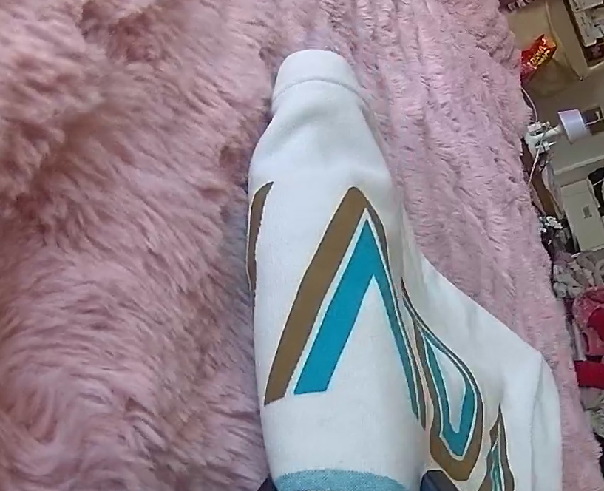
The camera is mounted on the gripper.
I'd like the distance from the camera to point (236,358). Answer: 159 millimetres, roughly.
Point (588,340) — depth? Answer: It's 2161 millimetres away.
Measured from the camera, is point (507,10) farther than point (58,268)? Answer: yes
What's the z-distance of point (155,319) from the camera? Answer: Around 140 millimetres.
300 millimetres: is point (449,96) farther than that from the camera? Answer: yes
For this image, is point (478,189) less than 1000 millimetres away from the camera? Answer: yes
